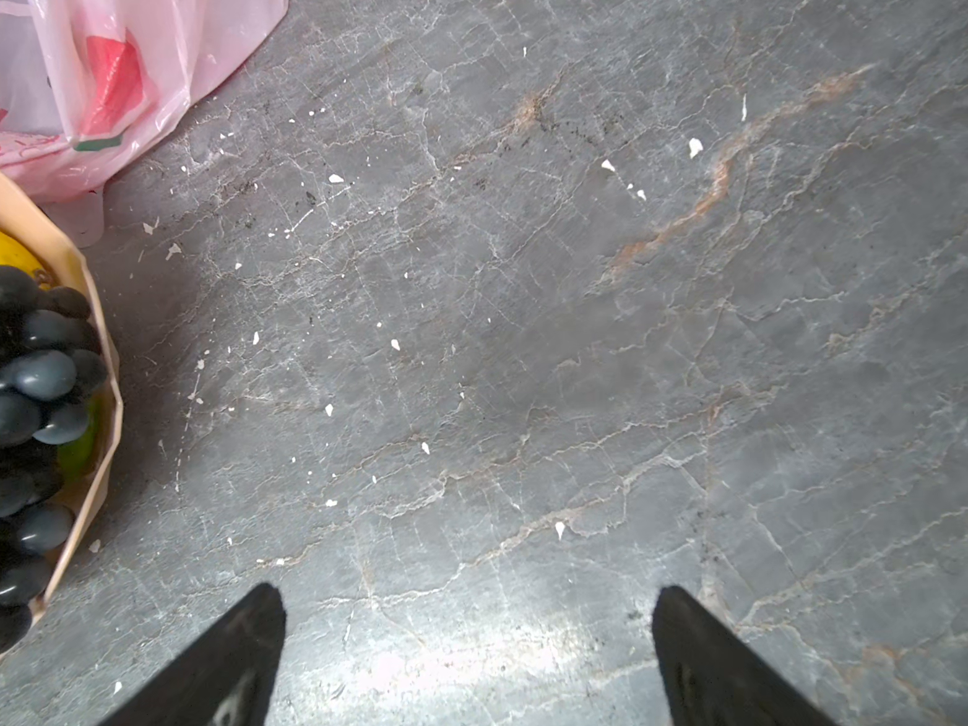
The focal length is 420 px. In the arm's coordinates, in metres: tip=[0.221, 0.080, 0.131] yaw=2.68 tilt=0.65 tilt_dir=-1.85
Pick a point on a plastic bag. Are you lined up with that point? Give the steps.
Plastic bag: pixel (60, 80)
Where the gripper would land if lowered vertically: (500, 511)
Error right in the picture ≈ -0.212 m
Error up in the picture ≈ 0.202 m
Picture right, in the arm's axes = (cos(yaw), sin(yaw)) = (cos(2.68), sin(2.68)) = (-0.895, 0.445)
Picture up, in the arm's axes = (-sin(yaw), cos(yaw)) = (-0.445, -0.895)
Move = error right × picture right + error up × picture up = -0.212 × (-0.895, 0.445) + 0.202 × (-0.445, -0.895) = (0.100, -0.275) m
Goal = tip + move = (0.221, 0.080) + (0.100, -0.275) = (0.321, -0.195) m
Distance to move = √(0.100² + (-0.275)²) = 0.293 m
Lined up (within 0.02 m)? 0.293 ≥ 0.02, so no
